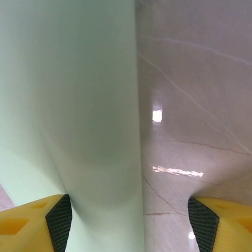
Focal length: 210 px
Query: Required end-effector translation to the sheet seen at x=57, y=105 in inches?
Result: 1.1 left; 1.8 up; 0.1 forward
